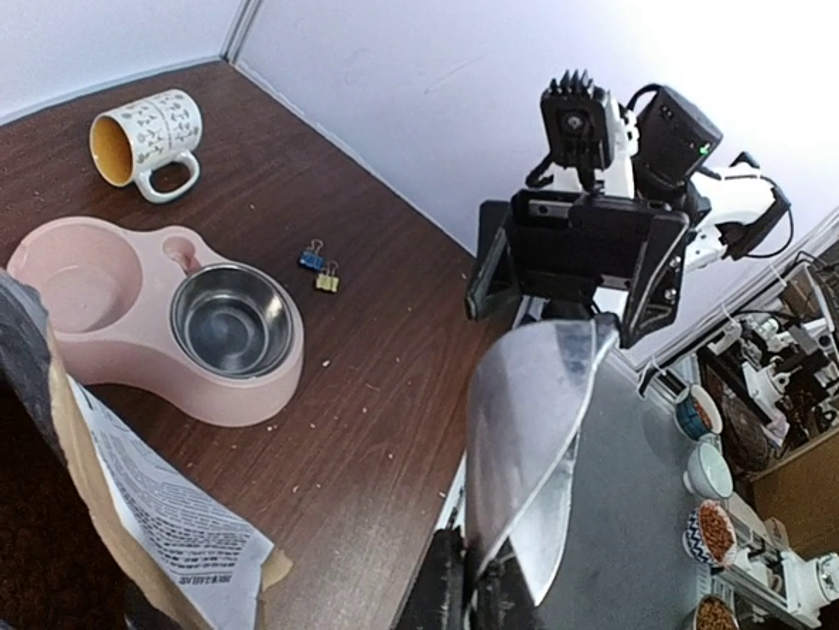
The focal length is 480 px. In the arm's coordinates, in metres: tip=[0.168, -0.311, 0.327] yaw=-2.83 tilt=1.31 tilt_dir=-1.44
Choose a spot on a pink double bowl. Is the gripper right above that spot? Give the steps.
Pink double bowl: at (159, 315)
Where the gripper would land: below the image
Gap right in the image ≈ -0.142 m
Gap up in the image ≈ 0.215 m
Image right, in the arm's axes = (cos(yaw), sin(yaw)) = (cos(-2.83), sin(-2.83)) = (-0.952, -0.307)
Image up, in the arm's axes = (-sin(yaw), cos(yaw)) = (0.307, -0.952)
Move = gap right * image right + gap up * image up = -0.142 * (-0.952, -0.307) + 0.215 * (0.307, -0.952) = (0.201, -0.161) m
New position = tip + move = (0.168, -0.311) + (0.201, -0.161) = (0.369, -0.472) m
Length of the move = sqrt(0.201^2 + (-0.161)^2) = 0.258 m
Lined up (within 0.02 m)? 0.258 >= 0.02, so no
